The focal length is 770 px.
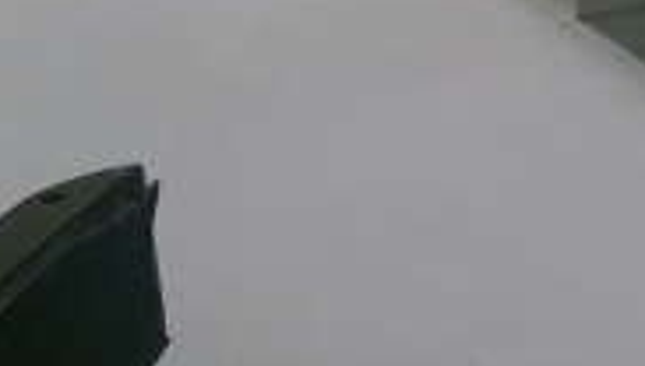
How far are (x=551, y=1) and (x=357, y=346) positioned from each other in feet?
0.735

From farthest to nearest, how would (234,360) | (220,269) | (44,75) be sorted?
(44,75)
(220,269)
(234,360)

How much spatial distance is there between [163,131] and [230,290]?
2.88 inches

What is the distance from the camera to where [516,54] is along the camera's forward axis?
0.298 m

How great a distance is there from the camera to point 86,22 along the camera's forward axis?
0.304 metres

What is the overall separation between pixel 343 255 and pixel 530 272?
0.050m

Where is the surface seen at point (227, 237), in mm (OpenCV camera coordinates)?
(-24, 14, 210)

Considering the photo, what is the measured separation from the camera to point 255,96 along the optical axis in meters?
0.268

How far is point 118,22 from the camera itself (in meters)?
0.305

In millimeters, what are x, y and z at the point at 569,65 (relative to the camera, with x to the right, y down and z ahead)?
(98, -47, 292)

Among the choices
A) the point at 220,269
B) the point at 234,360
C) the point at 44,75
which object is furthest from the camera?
the point at 44,75

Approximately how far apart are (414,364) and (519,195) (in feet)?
0.244

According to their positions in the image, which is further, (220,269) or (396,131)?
(396,131)

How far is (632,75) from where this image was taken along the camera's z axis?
28.6cm

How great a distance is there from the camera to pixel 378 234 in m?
0.211

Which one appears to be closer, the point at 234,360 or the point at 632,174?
the point at 234,360

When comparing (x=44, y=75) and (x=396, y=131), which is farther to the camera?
(x=44, y=75)

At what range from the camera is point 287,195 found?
0.738 feet

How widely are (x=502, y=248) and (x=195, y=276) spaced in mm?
81

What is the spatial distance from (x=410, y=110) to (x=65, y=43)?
0.127m

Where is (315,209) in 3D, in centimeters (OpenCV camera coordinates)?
(-0.1, 0.7, 22.0)

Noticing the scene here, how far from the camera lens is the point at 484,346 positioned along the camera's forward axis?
179 millimetres

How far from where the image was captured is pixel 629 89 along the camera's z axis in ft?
0.912
